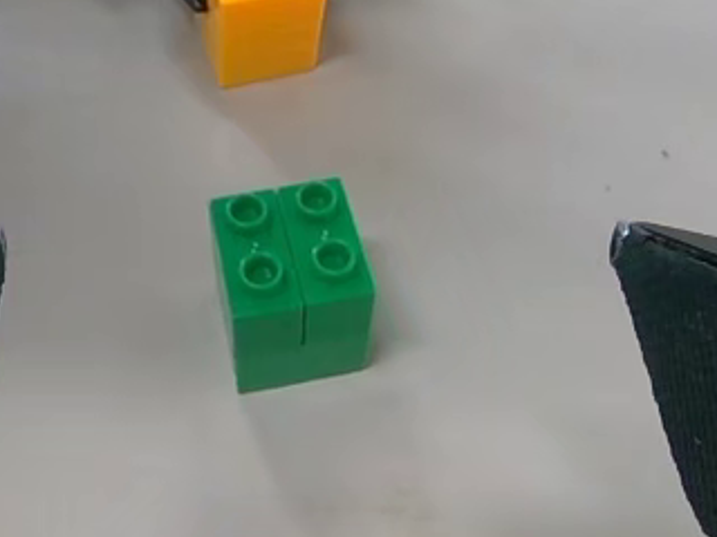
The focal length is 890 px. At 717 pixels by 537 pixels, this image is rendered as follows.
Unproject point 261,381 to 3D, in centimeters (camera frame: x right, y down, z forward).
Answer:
(-2.2, 2.5, 20.0)

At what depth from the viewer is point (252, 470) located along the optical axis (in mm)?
194

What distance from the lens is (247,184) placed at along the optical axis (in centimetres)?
23.3

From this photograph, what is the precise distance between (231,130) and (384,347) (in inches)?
2.96

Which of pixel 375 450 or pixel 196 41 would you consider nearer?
pixel 375 450

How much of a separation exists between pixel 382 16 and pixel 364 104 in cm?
3.7

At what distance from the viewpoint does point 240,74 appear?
24.6 centimetres

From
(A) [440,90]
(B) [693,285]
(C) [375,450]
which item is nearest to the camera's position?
(B) [693,285]

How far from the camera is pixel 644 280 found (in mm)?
100

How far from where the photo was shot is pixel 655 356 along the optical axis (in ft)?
0.330

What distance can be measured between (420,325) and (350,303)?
0.131 feet

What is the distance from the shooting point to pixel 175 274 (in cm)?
21.7

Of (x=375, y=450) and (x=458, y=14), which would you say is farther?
(x=458, y=14)

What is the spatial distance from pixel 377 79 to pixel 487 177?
0.045 meters

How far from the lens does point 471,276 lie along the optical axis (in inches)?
8.80

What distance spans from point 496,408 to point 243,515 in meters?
0.060

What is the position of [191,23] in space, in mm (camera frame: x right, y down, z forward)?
(-51, -75, 262)

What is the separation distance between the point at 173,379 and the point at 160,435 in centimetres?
1.4

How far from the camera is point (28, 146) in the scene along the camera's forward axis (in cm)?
23.4

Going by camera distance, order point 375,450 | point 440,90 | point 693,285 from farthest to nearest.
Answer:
point 440,90, point 375,450, point 693,285

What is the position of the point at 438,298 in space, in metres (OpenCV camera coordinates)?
(0.018, 0.007, 0.220)

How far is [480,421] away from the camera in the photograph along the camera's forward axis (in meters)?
0.205
